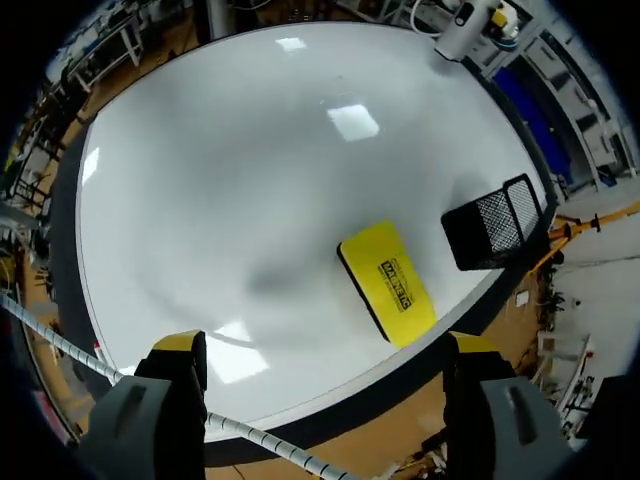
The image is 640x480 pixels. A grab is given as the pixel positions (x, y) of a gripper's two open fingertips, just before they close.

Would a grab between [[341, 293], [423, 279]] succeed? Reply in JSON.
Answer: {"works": true}

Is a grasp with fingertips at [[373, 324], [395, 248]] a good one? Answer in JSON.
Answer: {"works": false, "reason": "too_narrow"}

